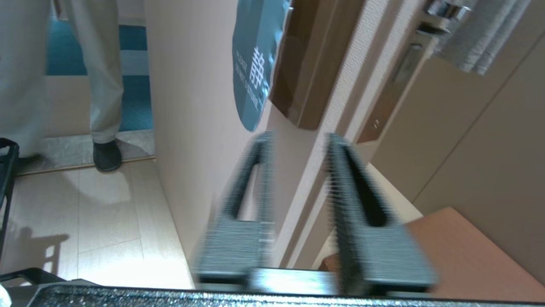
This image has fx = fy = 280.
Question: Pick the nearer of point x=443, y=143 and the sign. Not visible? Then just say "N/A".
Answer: sign

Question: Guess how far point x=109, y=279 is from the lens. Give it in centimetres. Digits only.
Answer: 91.3

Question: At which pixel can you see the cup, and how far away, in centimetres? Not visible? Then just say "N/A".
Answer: N/A

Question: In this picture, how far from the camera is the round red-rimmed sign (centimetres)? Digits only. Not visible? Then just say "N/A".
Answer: N/A

